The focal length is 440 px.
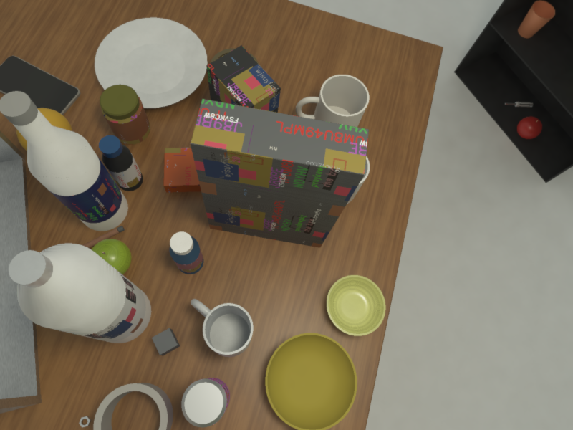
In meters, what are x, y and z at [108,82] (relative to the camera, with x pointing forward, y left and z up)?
(0.781, 0.318, 0.236)

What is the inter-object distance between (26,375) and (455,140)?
1.495 metres

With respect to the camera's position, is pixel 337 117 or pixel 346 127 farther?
pixel 337 117

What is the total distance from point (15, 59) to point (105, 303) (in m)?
0.582

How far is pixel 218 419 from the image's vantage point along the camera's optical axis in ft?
1.679

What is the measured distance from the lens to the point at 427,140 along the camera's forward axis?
1604 millimetres

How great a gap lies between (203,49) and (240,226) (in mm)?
360

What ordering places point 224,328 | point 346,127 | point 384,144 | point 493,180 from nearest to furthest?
1. point 346,127
2. point 224,328
3. point 384,144
4. point 493,180

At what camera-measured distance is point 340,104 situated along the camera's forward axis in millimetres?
819

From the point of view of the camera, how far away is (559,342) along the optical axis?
4.570ft

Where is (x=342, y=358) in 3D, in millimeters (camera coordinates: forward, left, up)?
(654, -83, -215)

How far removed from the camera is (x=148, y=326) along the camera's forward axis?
66.5 cm

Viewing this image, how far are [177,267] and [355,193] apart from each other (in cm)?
31.5

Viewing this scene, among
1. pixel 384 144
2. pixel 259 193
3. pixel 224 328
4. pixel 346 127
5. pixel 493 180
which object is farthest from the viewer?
pixel 493 180

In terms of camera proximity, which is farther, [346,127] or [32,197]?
[32,197]

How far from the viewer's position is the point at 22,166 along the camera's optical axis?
2.365 feet

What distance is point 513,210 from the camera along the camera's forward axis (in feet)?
5.046

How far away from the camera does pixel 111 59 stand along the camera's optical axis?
805 mm

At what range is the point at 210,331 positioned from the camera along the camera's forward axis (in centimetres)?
66.7

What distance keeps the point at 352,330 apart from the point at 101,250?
39.5 cm

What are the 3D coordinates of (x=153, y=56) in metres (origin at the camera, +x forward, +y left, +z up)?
(0.826, 0.251, 0.299)

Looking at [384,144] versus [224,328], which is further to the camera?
[384,144]

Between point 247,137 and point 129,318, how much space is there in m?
0.287
